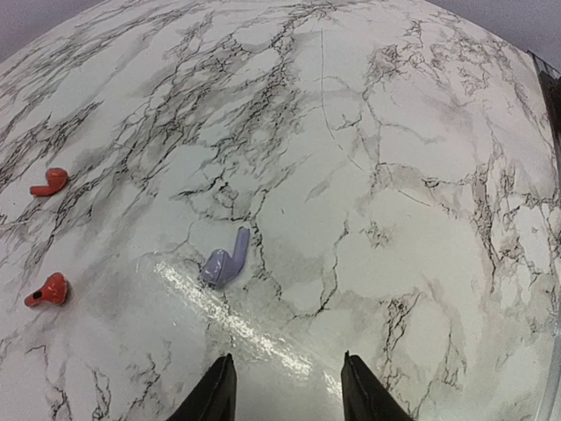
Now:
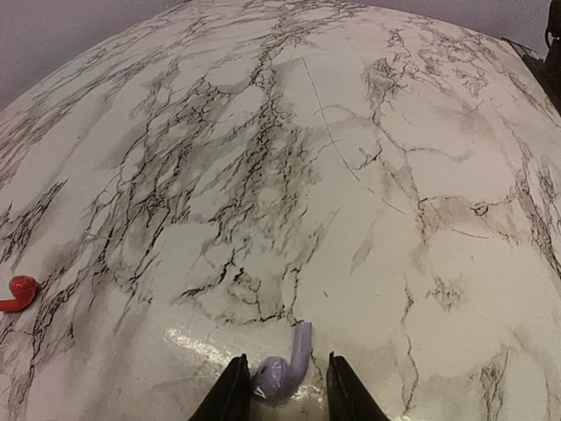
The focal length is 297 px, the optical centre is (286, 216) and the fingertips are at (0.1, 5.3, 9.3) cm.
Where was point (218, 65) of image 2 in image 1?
[247, 25]
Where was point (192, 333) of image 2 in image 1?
[180, 221]
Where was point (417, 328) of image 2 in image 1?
[346, 252]
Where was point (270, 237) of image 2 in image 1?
[253, 164]
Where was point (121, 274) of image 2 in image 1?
[137, 174]
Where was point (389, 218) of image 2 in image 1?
[348, 170]
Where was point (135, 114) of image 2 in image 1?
[168, 56]
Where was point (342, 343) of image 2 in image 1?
[285, 247]
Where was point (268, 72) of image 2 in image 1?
[288, 39]
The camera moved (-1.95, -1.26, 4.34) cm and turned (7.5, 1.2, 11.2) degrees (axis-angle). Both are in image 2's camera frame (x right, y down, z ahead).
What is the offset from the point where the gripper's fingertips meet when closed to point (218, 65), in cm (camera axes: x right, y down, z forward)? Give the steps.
In image 1: (247, 25)
Lens distortion: too large to triangulate
Depth: about 25.9 cm
Right of the camera: about -6.6 cm
Down from the camera: about -14.8 cm
From the fingertips = (right, down, depth) - fingertips = (-6.6, -14.8, 25.9) - (0.1, 5.3, 9.3) = (-6.7, -20.1, 16.6) cm
Between the fingers? no
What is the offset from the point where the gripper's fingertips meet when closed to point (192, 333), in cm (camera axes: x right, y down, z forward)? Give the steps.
In image 1: (180, 221)
Lens distortion: too large to triangulate
Depth: about 10.6 cm
Right of the camera: about -3.7 cm
Down from the camera: about 4.6 cm
From the fingertips = (right, down, depth) - fingertips = (-3.7, 4.6, 10.6) - (0.1, 5.3, 9.3) = (-3.8, -0.7, 1.3) cm
Between the fingers? maybe
